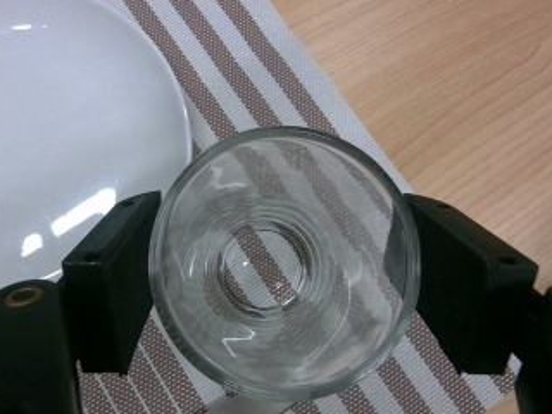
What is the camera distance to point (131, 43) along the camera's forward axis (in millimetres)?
197

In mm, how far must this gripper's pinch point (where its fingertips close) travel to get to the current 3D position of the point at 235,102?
119

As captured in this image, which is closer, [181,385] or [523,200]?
[181,385]

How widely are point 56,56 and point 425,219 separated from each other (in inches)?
8.34

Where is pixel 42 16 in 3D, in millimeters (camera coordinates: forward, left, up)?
(200, 132, 108)

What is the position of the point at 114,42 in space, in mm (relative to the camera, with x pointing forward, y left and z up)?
(199, 89, 91)

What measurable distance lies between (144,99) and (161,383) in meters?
0.147

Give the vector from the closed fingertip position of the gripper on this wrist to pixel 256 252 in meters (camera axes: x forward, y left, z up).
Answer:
(0.075, 0.010, -0.015)

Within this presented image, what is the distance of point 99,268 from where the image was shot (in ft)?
0.221

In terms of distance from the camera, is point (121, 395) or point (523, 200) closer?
point (121, 395)

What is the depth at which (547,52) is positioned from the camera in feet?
0.756

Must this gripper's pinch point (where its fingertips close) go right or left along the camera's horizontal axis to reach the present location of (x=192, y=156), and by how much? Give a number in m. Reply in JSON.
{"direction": "left", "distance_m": 0.042}

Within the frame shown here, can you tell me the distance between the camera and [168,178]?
0.611ft

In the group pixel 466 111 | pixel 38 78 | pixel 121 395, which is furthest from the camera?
pixel 466 111

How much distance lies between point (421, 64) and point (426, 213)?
0.162 meters

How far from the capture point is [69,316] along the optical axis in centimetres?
6.6

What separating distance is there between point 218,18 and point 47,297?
0.200 meters

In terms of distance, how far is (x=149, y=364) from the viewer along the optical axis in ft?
0.593

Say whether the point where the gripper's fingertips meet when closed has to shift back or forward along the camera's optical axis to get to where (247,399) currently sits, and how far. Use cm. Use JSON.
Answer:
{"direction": "forward", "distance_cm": 6.5}

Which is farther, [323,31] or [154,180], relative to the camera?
[323,31]

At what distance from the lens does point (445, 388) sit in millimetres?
191

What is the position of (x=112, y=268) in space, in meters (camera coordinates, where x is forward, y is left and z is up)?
(0.071, 0.032, -0.012)

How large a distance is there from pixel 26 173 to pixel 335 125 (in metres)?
0.170

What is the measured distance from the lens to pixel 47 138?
0.194m

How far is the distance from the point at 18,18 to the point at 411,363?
28.3 centimetres

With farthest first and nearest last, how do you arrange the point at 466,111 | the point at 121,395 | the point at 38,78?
1. the point at 466,111
2. the point at 38,78
3. the point at 121,395

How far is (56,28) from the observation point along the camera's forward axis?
0.659 feet
